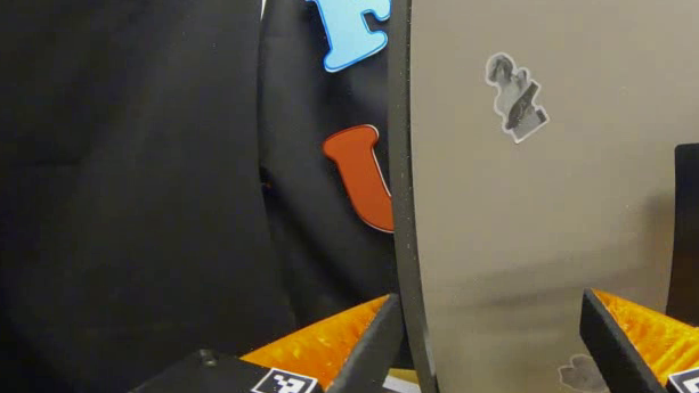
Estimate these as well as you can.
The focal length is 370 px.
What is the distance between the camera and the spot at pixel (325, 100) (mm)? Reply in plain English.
The spot at pixel (325, 100) sits 934 mm from the camera.
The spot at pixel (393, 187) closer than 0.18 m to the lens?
No
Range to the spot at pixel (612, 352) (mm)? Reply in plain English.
Measured from the camera, the spot at pixel (612, 352) is 92 mm away.
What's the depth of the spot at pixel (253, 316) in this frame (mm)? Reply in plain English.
The spot at pixel (253, 316) appears at a camera distance of 872 mm.
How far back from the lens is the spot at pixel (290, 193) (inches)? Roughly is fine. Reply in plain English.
In camera coordinates, the spot at pixel (290, 193) has a depth of 39 in.
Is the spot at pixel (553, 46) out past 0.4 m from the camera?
No
